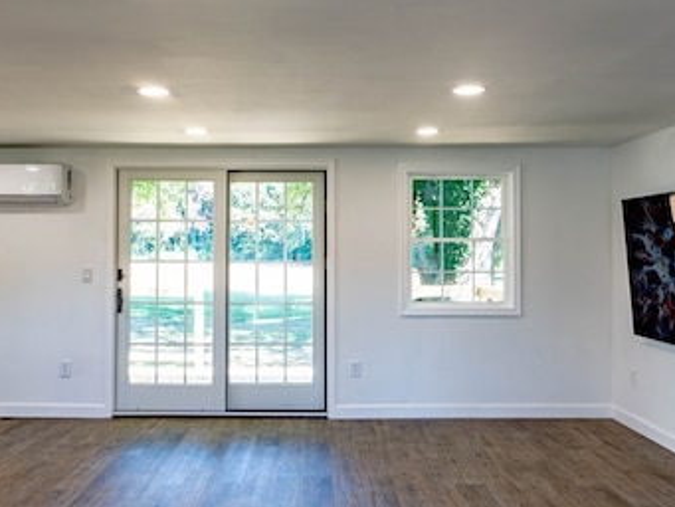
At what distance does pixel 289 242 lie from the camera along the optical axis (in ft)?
19.4

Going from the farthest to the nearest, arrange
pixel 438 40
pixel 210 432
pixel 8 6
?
pixel 210 432
pixel 438 40
pixel 8 6

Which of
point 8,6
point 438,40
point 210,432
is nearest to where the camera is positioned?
point 8,6

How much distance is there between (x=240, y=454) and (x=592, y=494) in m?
2.18

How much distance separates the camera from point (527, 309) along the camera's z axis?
6.01 metres

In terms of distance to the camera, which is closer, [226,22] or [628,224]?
[226,22]

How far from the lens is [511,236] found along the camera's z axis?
6.04 metres

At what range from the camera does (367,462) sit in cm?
459

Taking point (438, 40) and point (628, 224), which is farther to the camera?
point (628, 224)

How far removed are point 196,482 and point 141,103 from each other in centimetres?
227

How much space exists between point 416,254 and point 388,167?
77 cm

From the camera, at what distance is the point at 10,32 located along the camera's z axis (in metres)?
2.70

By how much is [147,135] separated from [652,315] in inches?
149

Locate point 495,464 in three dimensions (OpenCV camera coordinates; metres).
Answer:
(1.02, 1.38, 4.63)

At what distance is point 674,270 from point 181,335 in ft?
12.0

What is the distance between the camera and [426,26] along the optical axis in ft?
9.33

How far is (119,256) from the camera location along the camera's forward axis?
5723 mm

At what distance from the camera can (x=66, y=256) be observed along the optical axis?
18.3 ft

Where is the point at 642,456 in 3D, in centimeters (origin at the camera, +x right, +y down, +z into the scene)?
(203, 138, 494)

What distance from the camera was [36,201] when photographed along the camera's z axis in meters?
5.48

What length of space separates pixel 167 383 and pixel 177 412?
0.88ft

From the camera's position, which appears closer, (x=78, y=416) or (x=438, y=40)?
(x=438, y=40)

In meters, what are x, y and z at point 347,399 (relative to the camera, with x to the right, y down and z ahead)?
(0.07, 1.22, 5.82)
